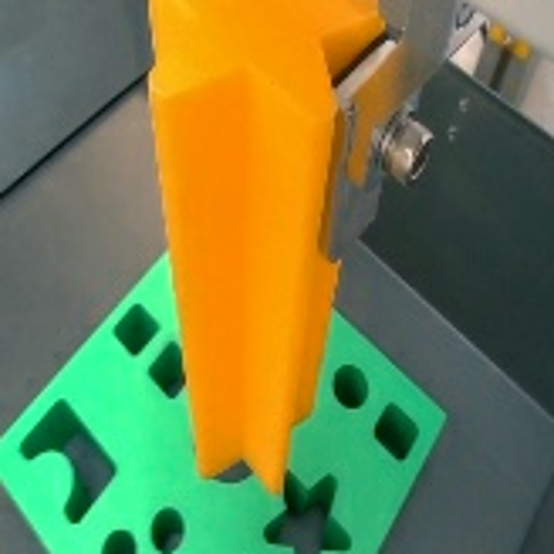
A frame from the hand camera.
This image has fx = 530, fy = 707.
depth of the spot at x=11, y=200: 20 inches
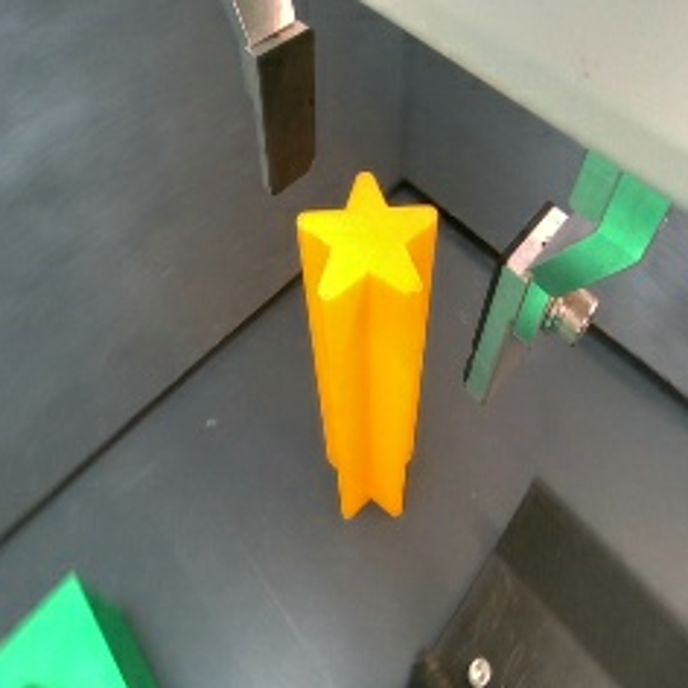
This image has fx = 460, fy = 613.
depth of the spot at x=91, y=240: 12 inches
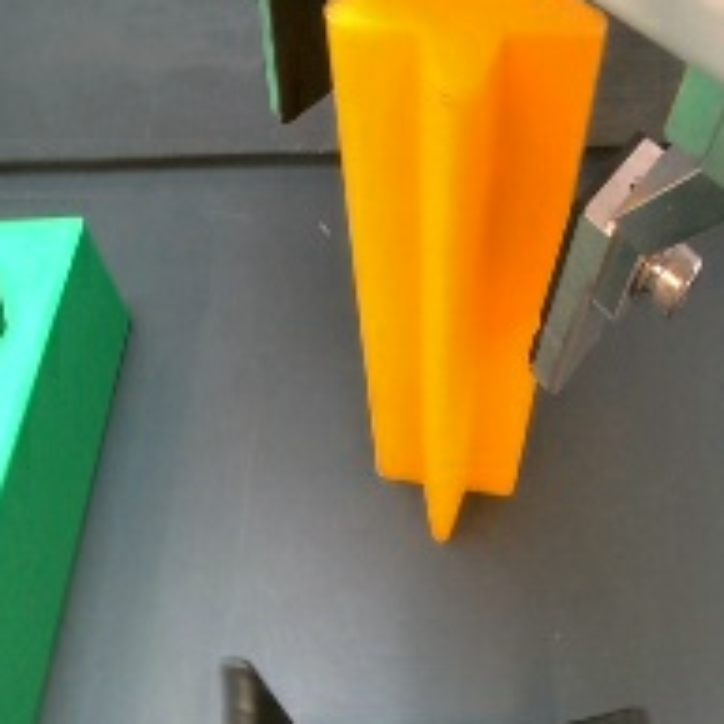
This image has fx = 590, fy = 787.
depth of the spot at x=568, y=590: 8 inches
